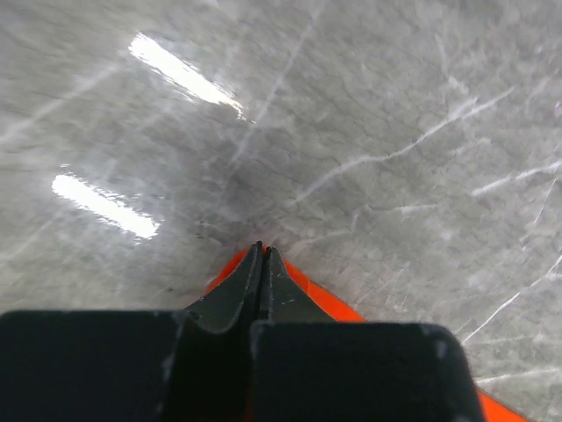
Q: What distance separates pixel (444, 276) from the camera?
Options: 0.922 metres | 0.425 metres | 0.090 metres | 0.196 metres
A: 0.196 metres
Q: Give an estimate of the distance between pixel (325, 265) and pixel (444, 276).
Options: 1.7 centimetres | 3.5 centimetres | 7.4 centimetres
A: 7.4 centimetres
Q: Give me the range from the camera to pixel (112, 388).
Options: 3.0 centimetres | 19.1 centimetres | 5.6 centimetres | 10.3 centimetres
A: 3.0 centimetres
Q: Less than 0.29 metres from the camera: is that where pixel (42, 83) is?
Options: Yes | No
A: Yes
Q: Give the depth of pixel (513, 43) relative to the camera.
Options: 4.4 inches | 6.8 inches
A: 6.8 inches
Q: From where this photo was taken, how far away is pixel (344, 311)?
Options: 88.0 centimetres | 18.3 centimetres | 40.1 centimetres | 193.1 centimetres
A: 18.3 centimetres
